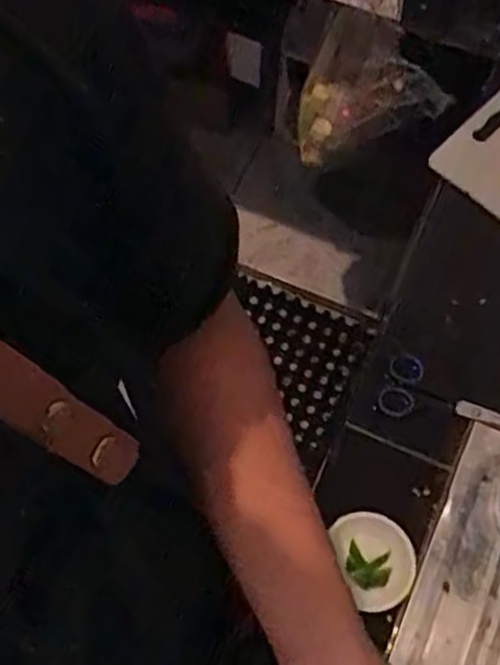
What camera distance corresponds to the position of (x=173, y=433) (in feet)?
1.457

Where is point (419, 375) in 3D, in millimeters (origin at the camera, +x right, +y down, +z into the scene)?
(159, 40, 701)

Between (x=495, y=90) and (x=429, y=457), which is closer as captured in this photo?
(x=429, y=457)

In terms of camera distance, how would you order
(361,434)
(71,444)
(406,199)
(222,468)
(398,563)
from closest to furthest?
(71,444) < (222,468) < (398,563) < (361,434) < (406,199)

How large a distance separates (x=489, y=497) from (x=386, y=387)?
0.132 m

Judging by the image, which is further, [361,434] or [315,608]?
[361,434]

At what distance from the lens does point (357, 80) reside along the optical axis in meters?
0.972

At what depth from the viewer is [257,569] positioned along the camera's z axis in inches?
17.80

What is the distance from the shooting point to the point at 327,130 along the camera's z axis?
101.3cm

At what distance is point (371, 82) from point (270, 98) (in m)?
0.720

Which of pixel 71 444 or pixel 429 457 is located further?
pixel 429 457

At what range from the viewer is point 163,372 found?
0.426 metres

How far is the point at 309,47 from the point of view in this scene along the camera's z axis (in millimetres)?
1017

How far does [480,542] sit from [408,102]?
56.6cm

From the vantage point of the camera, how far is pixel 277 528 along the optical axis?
0.448 metres

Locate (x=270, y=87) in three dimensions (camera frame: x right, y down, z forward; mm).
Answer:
(45, -545, 1636)

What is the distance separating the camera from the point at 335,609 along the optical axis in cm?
44.5

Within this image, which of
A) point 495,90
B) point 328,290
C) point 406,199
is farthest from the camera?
point 328,290

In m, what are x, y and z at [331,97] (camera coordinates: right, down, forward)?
(0.111, -0.318, 1.001)

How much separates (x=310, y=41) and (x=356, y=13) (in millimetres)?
92

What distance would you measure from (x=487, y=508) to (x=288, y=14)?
28.06 inches

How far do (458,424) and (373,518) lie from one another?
127mm

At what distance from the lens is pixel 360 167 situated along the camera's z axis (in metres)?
1.123
